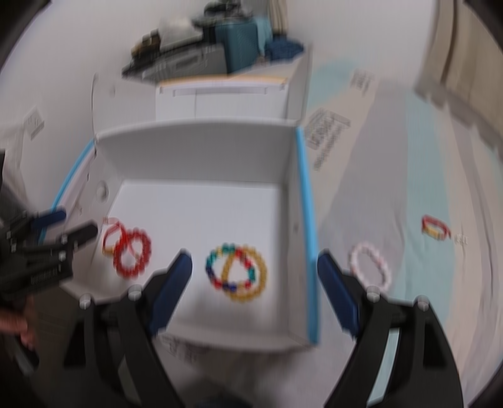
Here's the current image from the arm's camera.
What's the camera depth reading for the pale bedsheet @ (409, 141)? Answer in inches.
I'd say 17.2 inches.
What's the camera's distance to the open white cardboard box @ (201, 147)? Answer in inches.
The depth is 10.3 inches.
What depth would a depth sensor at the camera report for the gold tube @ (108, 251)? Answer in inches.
Around 9.4 inches.
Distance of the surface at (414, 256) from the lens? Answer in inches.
I'd estimate 9.2 inches.
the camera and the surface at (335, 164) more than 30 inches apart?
no
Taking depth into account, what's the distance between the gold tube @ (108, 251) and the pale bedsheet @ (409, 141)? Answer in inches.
About 30.8 inches.
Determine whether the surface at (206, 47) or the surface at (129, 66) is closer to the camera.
The surface at (129, 66) is in front.
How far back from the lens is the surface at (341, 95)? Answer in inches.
It's roughly 23.0 inches from the lens.
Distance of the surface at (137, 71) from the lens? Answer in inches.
About 20.1 inches from the camera.
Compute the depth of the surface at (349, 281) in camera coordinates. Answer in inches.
3.1 inches, roughly.
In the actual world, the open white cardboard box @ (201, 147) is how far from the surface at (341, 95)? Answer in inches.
I get 23.7 inches.
